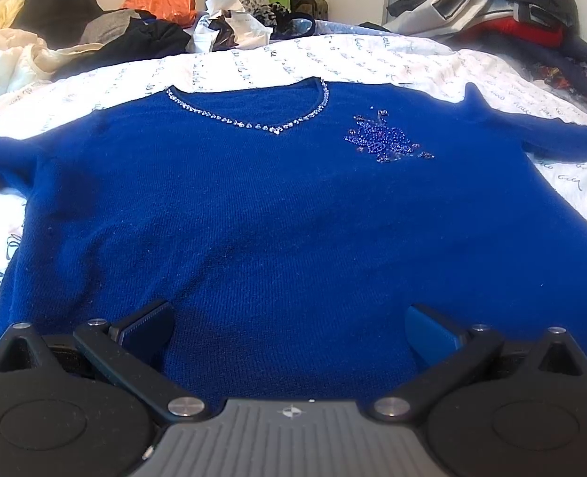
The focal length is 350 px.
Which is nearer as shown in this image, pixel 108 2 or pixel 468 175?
pixel 468 175

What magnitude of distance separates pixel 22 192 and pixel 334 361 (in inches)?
10.02

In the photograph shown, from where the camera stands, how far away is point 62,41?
2.046 feet

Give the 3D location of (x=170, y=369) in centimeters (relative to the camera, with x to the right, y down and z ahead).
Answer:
(-4.8, 5.2, 12.4)

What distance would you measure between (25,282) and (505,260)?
0.256m

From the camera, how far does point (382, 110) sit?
0.328 m

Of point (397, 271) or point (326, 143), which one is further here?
point (326, 143)

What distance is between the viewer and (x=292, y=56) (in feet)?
1.773

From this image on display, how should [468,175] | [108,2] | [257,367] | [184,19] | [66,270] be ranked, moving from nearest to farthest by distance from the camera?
[257,367], [66,270], [468,175], [184,19], [108,2]

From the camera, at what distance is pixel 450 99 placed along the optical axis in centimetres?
40.6

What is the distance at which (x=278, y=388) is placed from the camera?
123 mm

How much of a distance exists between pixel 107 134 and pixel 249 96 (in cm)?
16.6

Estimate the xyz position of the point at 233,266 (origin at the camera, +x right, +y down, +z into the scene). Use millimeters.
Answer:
(-29, 13, 166)

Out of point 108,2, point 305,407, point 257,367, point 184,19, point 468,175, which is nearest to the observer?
point 305,407

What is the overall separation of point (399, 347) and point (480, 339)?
0.054 m

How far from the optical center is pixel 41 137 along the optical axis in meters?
0.267

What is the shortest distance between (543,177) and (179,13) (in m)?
1.393

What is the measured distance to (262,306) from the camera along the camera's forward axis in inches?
5.90

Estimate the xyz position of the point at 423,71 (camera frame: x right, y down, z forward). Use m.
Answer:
(0.217, -0.275, 0.506)

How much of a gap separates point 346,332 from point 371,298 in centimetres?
2.2

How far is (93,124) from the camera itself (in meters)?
0.275

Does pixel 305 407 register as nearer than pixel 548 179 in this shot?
Yes

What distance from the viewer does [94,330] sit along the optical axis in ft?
0.284
